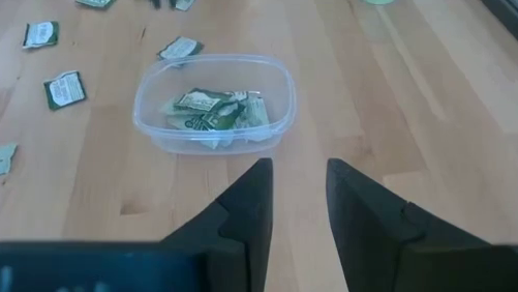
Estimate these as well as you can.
The green-and-white packet at [65, 91] less wide than 88 mm?
1) No 2) Yes
Answer:
2) Yes
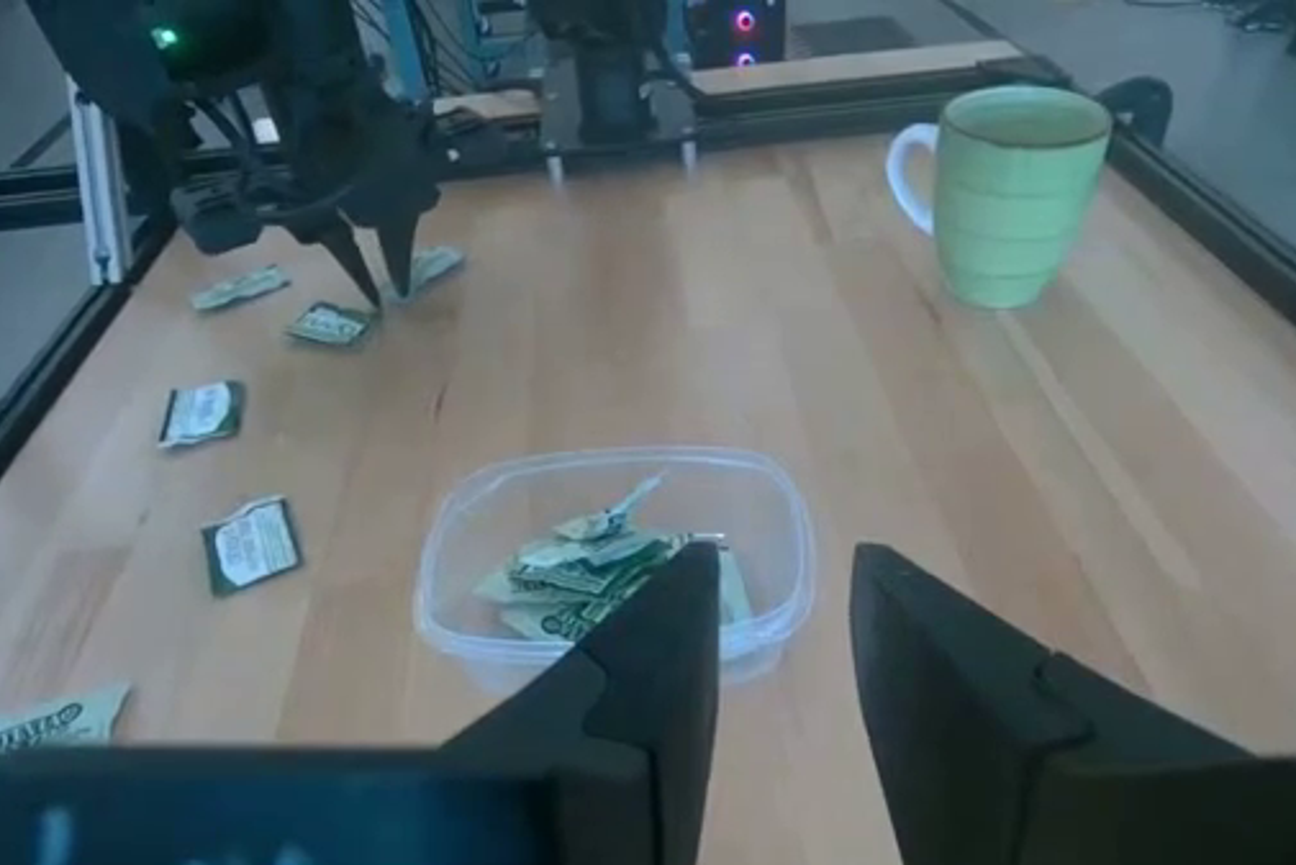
The green mug less wide than 200 mm?
1) Yes 2) No
Answer:
1) Yes
